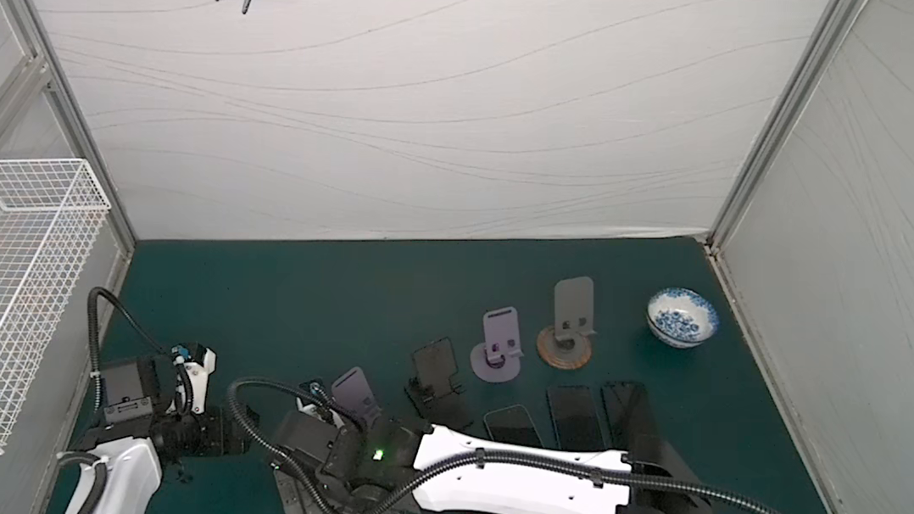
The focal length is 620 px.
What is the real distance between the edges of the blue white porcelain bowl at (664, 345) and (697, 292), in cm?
11.8
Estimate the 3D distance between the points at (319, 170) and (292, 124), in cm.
10.5
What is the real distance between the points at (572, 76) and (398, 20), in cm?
30.0
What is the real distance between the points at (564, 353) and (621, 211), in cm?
35.1
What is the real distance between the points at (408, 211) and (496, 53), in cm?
35.1
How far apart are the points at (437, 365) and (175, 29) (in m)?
0.647
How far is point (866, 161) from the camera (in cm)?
89.7
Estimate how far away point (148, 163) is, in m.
1.127
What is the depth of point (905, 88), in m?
0.834
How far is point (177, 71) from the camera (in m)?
1.000
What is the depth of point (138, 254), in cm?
124.9
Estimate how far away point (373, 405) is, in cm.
94.5
